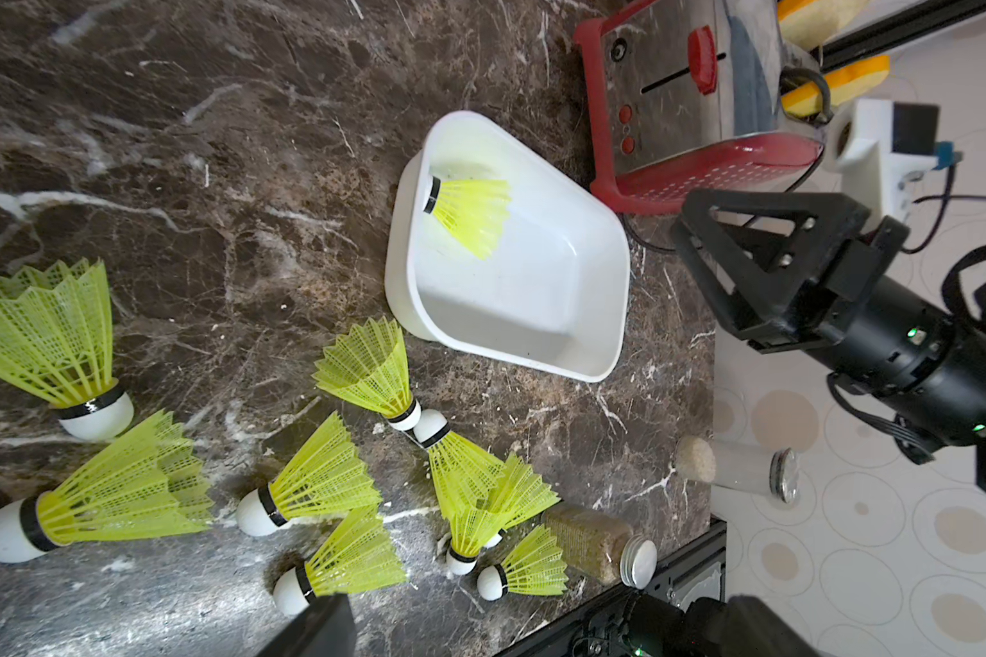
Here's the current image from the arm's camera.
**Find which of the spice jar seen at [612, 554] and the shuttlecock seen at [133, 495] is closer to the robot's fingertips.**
The shuttlecock is the nearer one.

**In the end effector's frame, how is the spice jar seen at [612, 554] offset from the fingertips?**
The hand-frame displacement from the fingertips to the spice jar seen at [612, 554] is 0.073 m right, 0.238 m down and 0.225 m forward.

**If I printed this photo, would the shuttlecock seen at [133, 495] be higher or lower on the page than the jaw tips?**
The shuttlecock seen at [133, 495] is higher in the photo.

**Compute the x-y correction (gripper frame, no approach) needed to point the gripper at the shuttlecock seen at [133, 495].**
The gripper should go 0.188 m left and 0.051 m down.

